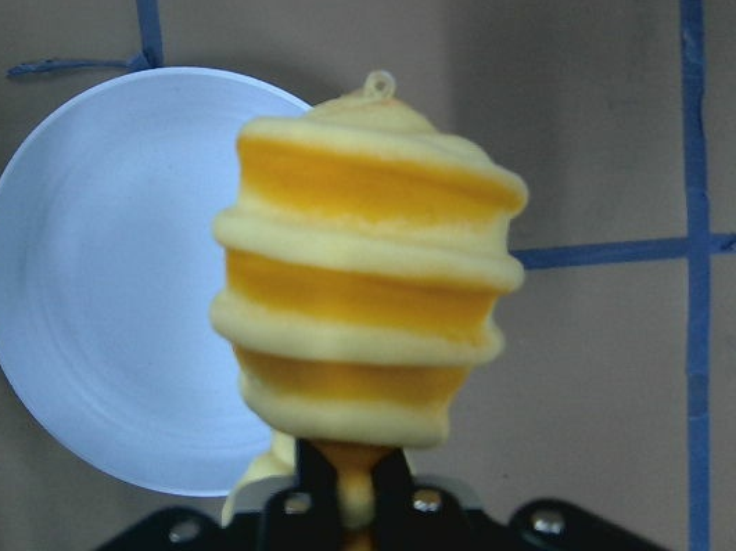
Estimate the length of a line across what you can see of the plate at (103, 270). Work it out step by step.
True size ≈ 19.3 cm
Edge pixels: (109, 473), (156, 69)
Size in the image = √((156 − 109)² + (473 − 69)²) = 407 px
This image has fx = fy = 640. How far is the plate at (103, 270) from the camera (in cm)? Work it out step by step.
Depth = focal length × true size / size in the image = 640 × 19.3 / 407 = 30.3 cm
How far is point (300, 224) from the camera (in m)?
0.113
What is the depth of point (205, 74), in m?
0.278
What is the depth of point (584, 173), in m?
0.297
